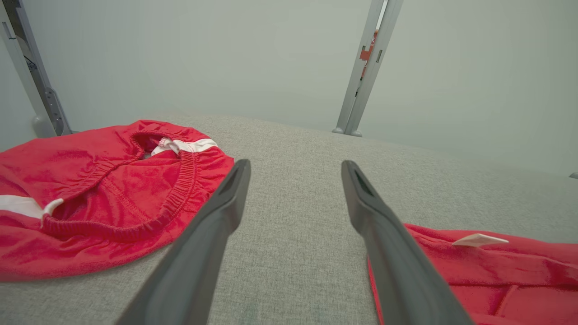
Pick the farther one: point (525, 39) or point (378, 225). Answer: point (525, 39)
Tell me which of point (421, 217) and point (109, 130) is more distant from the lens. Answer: point (109, 130)
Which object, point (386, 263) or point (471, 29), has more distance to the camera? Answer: point (471, 29)
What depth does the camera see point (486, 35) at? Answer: 58.1 centimeters
